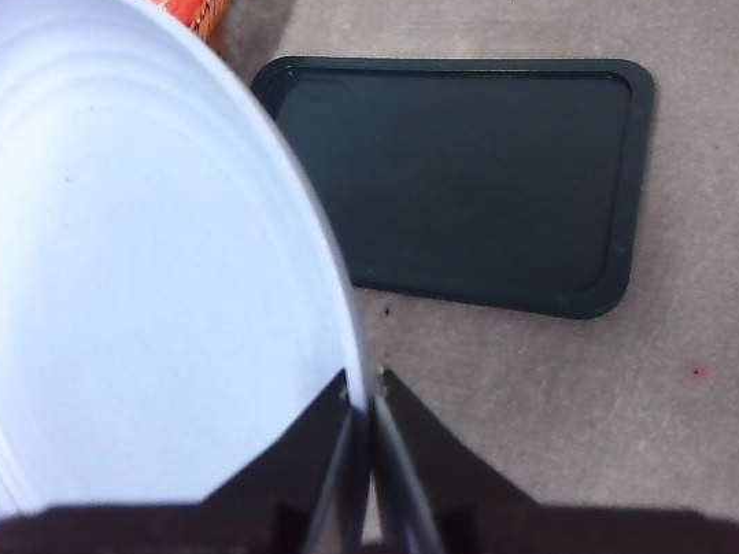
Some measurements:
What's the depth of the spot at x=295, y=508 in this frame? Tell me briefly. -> Its depth is about 0.071 m.
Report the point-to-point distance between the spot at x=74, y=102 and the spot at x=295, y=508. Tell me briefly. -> I'd say 0.139 m.
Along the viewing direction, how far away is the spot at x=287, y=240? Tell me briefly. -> The spot at x=287, y=240 sits about 0.144 m away.
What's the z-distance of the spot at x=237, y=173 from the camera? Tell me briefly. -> The spot at x=237, y=173 sits about 0.147 m away.
